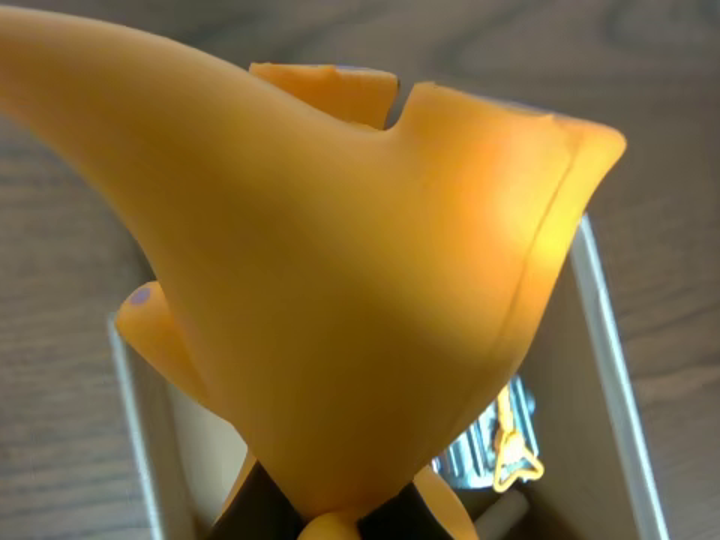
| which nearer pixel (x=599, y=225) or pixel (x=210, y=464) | Pixel (x=210, y=464) |
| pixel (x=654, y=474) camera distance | 34 centimeters |
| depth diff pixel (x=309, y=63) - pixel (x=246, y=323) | 23 centimeters |
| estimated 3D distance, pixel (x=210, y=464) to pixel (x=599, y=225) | 29 centimeters |
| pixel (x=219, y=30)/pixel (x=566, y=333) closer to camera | Pixel (x=566, y=333) |
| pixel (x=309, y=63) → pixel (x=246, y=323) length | 26 centimeters |
